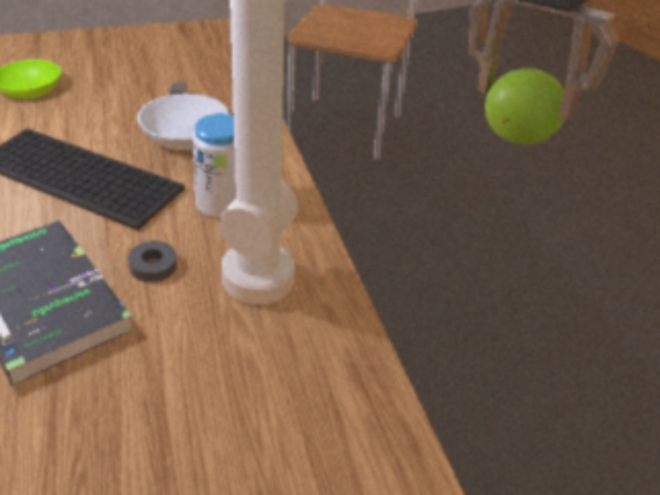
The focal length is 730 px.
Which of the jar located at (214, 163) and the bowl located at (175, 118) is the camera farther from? the bowl
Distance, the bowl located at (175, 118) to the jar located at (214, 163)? approximately 0.32 m
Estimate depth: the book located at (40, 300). approximately 0.93 m
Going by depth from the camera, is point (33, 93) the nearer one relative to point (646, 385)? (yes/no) yes
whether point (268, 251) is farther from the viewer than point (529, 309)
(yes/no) no
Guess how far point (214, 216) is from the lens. approximately 1.13 m
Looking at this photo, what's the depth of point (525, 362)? approximately 2.21 m
